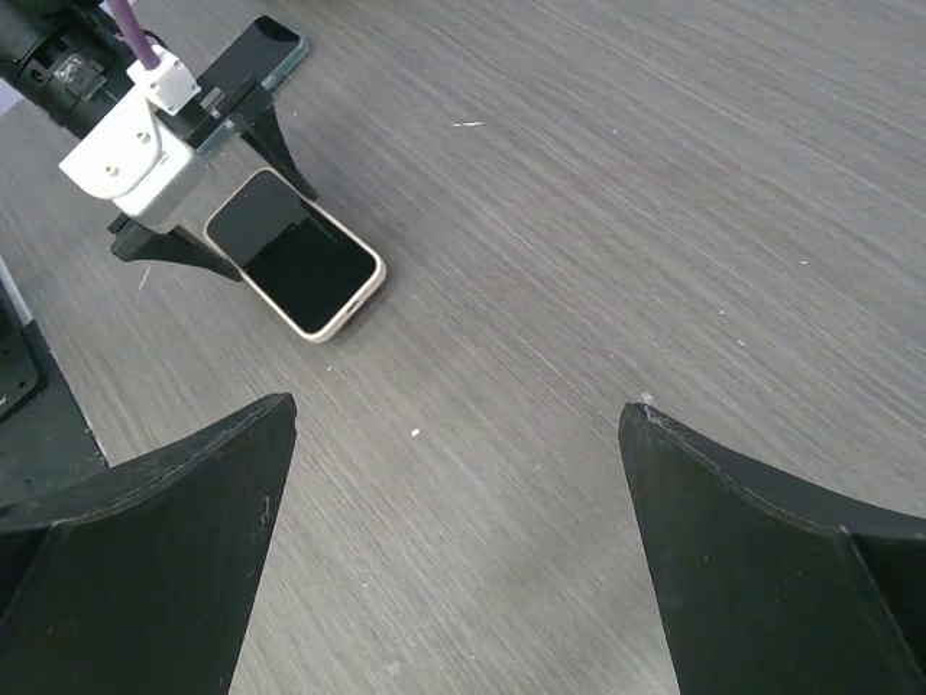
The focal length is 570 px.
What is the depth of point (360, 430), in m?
0.375
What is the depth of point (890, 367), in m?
0.308
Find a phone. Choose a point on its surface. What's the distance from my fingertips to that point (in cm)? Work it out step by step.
Where the fingertips would meet: at (454, 415), depth ≈ 14.9 cm
Phone: at (304, 261), depth ≈ 39.8 cm
Ahead = object depth − fingertip depth = 39.8 − 14.9 = 24.9 cm
Right of the fingertips ≈ -11.0 cm
Down from the fingertips ≈ -7.8 cm
Straight-line distance = √(ahead² + right² + down²) = √(24.9² + (-11.0)² + (-7.8)²) = 28.3 cm
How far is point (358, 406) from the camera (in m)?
0.380
